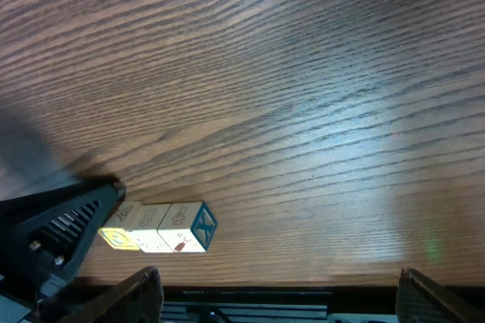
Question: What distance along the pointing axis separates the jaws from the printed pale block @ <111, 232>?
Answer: 14.0 centimeters

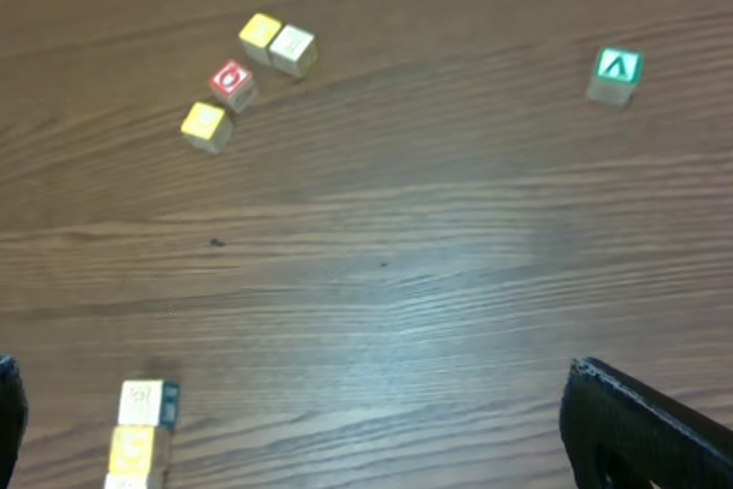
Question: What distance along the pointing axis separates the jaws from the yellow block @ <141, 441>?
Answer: 20.0 centimeters

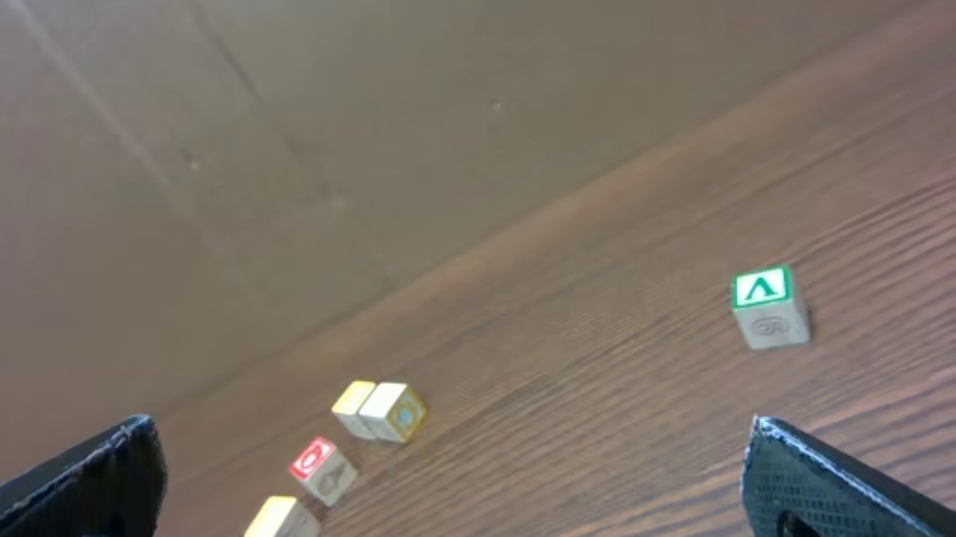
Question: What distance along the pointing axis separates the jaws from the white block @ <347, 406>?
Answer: 28.6 centimeters

